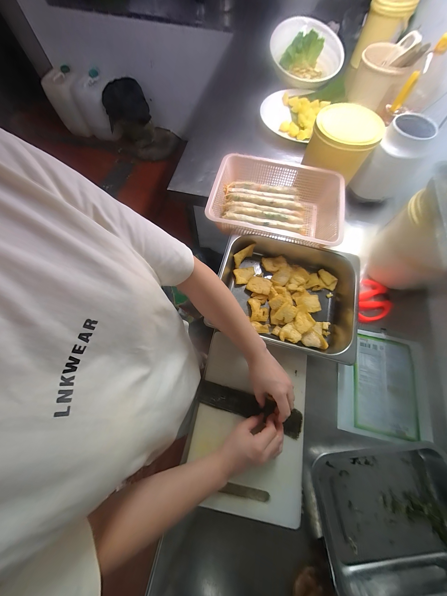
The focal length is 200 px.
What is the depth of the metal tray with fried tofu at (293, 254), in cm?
47.1
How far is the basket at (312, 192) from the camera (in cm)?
56.6
